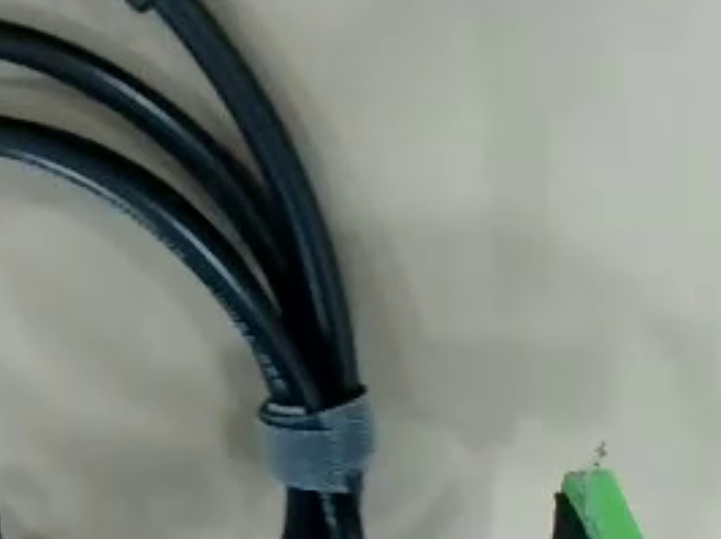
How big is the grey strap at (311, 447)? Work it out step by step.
True size ≈ 1.7 cm
Edges: (265, 453), (373, 440)
Apparent size = √((373 − 265)² + (453 − 440)²) = 109 px
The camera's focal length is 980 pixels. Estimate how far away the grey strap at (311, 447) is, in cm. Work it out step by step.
Distance = focal length × true size / apparent size = 980 × 1.7 / 109 = 15.3 cm
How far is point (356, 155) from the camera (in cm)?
16.1
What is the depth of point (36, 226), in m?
0.17
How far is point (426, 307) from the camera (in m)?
0.17
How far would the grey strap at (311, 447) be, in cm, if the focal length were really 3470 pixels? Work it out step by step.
Distance = focal length × true size / apparent size = 3470 × 1.7 / 109 = 54.1 cm
